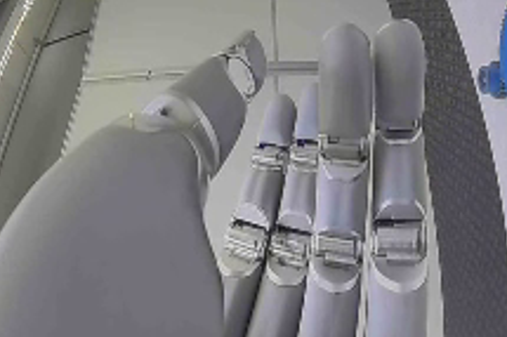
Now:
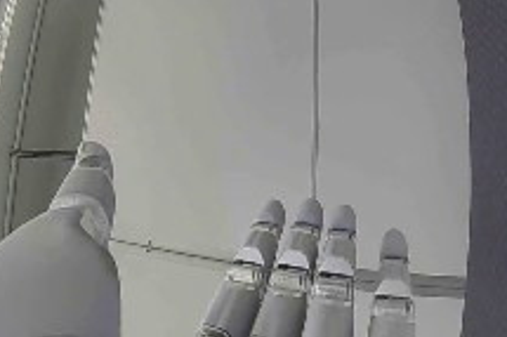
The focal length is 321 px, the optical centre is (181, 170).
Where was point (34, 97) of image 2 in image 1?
out of view
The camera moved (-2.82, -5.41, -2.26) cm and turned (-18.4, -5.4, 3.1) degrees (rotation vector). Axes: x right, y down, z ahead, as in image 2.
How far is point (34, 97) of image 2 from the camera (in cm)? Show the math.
Match in image 1: out of view, so can't triangulate
Depth: about 160.9 cm
